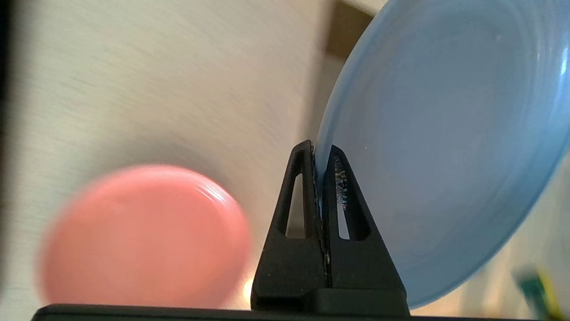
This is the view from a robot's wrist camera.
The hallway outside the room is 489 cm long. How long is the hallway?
The hallway is 489 cm long.
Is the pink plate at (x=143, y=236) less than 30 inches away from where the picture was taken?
yes
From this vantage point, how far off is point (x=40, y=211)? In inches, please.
Its depth is about 10.8 inches.
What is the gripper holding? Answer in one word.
Plate
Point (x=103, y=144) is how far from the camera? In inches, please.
I'd estimate 11.3 inches.
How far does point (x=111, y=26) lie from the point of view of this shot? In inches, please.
Its depth is about 10.9 inches.
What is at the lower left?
It is a round pink plate.
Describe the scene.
A black gripper pinches the rim of a bluish, round plate on the right side of the view. A pink round plate lies on a pale surface at the lower left. The background is blurry, with a bit of green and yellow at the lower right.
